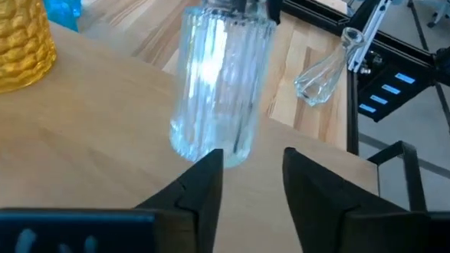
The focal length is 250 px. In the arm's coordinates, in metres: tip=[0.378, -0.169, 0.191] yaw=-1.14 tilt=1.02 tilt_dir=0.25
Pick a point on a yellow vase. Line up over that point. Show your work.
Yellow vase: at (14, 39)
Going straight down, the gripper lands at: (224, 199)
Error right in the picture ≈ -0.124 m
Error up in the picture ≈ 0.057 m
Picture right, in the arm's axes = (cos(yaw), sin(yaw)) = (cos(-1.14), sin(-1.14)) = (0.418, -0.909)
Picture up, in the arm's axes = (-sin(yaw), cos(yaw)) = (0.909, 0.418)
Move = error right × picture right + error up × picture up = -0.124 × (0.418, -0.909) + 0.057 × (0.909, 0.418) = (0.000, 0.137) m
Target = tip + move = (0.378, -0.169) + (0.000, 0.137) = (0.378, -0.032) m
Distance to move = √(0.000² + 0.137²) = 0.137 m
Lined up before moving (within 0.02 m)? 0.137 ≥ 0.02, so no
